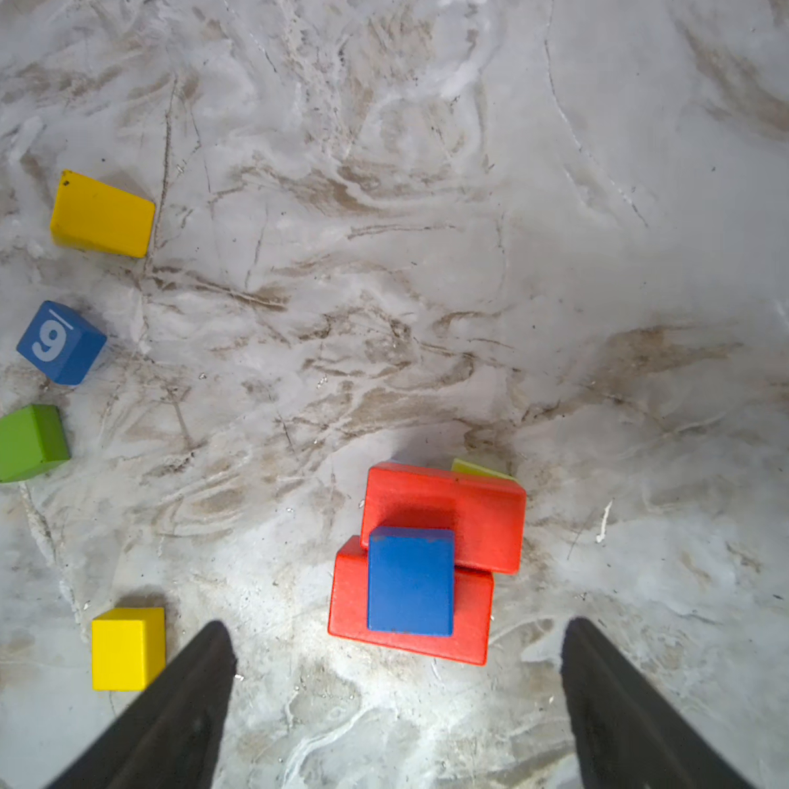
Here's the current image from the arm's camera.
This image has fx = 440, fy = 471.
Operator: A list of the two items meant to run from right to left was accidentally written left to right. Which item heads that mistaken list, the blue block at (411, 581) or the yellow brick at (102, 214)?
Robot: the yellow brick
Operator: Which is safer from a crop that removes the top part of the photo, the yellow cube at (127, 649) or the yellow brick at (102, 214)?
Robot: the yellow cube
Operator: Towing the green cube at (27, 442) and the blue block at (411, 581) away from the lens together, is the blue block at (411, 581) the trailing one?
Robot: yes
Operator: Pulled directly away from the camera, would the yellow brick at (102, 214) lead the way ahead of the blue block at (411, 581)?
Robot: yes
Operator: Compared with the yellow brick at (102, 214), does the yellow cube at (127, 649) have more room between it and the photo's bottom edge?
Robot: no
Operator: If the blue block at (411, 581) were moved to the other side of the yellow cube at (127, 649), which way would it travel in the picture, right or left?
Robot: left
